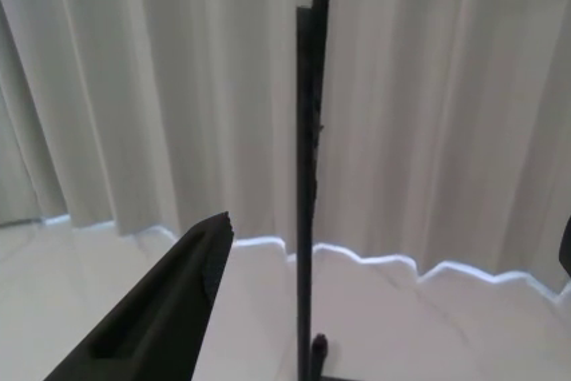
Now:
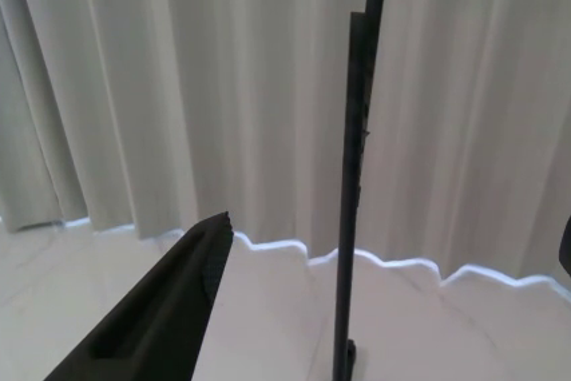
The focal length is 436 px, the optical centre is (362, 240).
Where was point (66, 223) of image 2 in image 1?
[45, 221]
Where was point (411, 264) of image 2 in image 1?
[389, 260]
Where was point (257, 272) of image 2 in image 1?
[236, 268]
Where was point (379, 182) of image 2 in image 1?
[355, 179]
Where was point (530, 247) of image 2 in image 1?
[506, 244]
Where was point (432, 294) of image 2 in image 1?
[409, 290]
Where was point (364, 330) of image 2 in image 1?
[338, 326]
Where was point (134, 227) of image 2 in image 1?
[114, 224]
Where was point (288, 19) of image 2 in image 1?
[261, 17]
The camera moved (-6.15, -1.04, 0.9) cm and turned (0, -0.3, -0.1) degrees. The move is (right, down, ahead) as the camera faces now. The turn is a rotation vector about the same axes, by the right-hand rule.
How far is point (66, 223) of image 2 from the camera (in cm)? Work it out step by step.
In image 1: (45, 221)
Lens distortion: small
Without the rotation = (45, 221) rotated by (0, 0.3, 0.1) degrees = (49, 221)
Parallax in x = 49 - 66 = -17 px
Pixels from centre = 49 - 362 = -313 px
Depth = (focal length * move right - pixels from centre * move ahead) / parallax = (436 * (-6.15) - (-313) * 0.9) / (-17) = (-2681.4 - (-281.7)) / (-17) = -2399.7 / (-17) = 141.2 cm
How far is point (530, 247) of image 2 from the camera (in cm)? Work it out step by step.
In image 1: (506, 244)
Lens distortion: small
Without the rotation = (506, 244) rotated by (0, 0.3, 0.1) degrees = (509, 244)
Parallax in x = 509 - 530 = -21 px
Pixels from centre = 509 - 362 = 147 px
Depth = (focal length * move right - pixels from centre * move ahead) / parallax = (436 * (-6.15) - 147 * 0.9) / (-21) = (-2681.4 - 132.3) / (-21) = -2813.7 / (-21) = 134.0 cm
